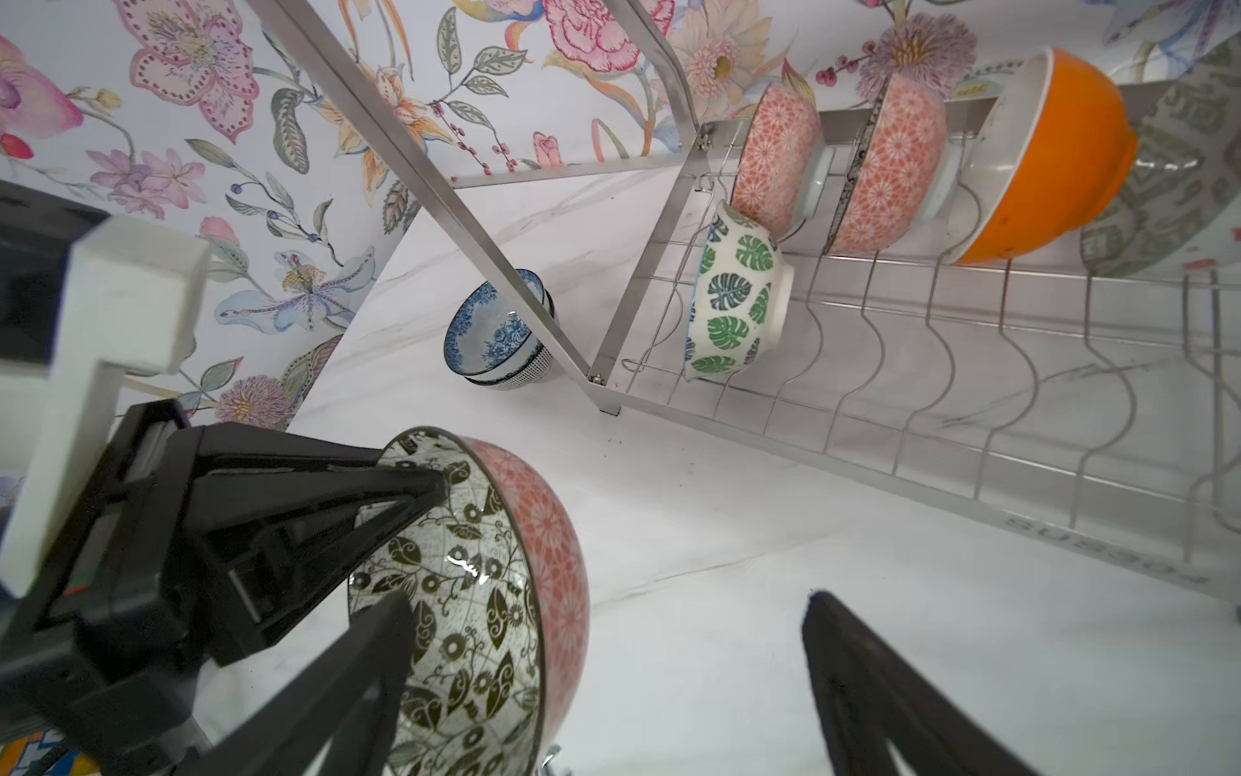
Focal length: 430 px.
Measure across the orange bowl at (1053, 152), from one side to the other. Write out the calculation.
Actual span ≈ 9.4 cm
Edge pixels: (976, 141), (1106, 206)
Span in the image = √((1106 − 976)² + (206 − 141)²) = 145 px
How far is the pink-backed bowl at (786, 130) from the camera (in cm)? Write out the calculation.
Actual span ≈ 4.6 cm
Edge pixels: (743, 149), (806, 170)
Span in the image = √((806 − 743)² + (170 − 149)²) = 66 px
Depth = focal length × actual span ÷ span in the image = 430 × 4.6 ÷ 66 = 30.0 cm
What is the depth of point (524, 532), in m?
0.14
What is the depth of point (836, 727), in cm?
8.4
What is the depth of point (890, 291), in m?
0.35
